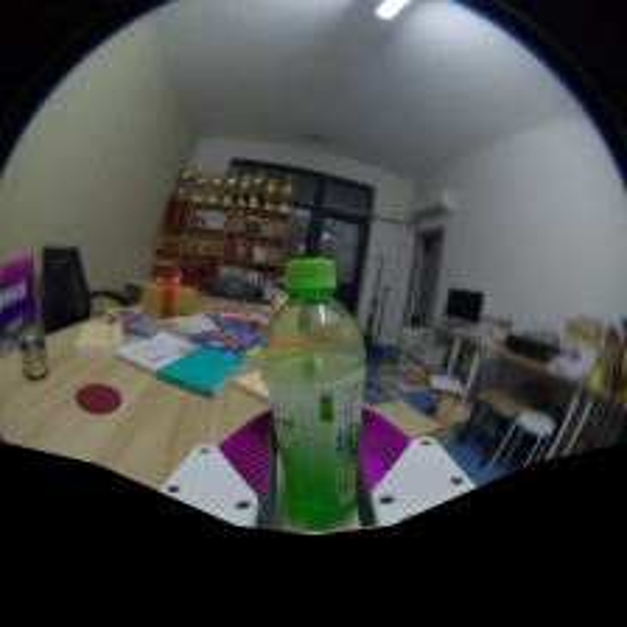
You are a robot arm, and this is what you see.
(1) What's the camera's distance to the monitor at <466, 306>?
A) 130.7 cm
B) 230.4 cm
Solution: B
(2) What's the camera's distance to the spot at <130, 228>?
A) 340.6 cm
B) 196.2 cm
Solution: B
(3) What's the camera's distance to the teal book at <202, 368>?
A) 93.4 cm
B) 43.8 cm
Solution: B
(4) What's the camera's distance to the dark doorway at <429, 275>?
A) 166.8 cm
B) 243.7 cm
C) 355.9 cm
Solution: C
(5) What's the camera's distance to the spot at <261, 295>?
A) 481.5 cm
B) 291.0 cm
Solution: B
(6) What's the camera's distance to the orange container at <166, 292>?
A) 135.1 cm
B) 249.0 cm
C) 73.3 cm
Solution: C
